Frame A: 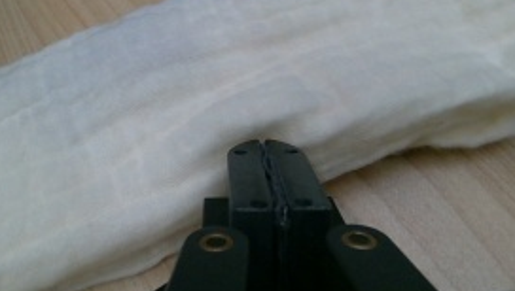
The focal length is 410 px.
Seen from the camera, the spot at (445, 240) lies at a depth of 108 millimeters.
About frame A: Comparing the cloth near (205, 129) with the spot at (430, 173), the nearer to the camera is the cloth near (205, 129).
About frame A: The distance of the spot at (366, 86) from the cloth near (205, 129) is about 37 millimeters.
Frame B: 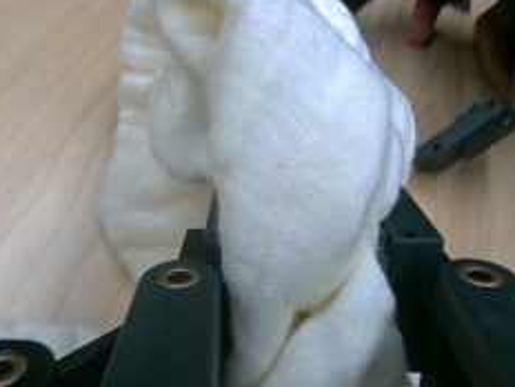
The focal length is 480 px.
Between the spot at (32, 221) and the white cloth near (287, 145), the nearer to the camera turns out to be the white cloth near (287, 145).
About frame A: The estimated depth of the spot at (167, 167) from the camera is 86 millimeters.
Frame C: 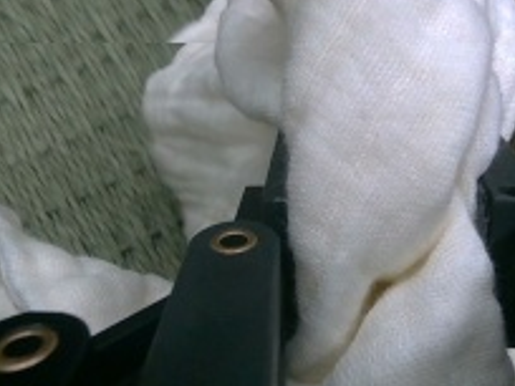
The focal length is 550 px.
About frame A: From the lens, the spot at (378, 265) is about 64 millimeters away.
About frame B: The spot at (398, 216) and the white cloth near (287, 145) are 27 millimeters apart.
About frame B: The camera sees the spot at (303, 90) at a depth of 82 millimeters.
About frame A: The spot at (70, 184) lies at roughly 83 millimeters from the camera.
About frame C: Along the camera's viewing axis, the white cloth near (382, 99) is 77 millimeters out.
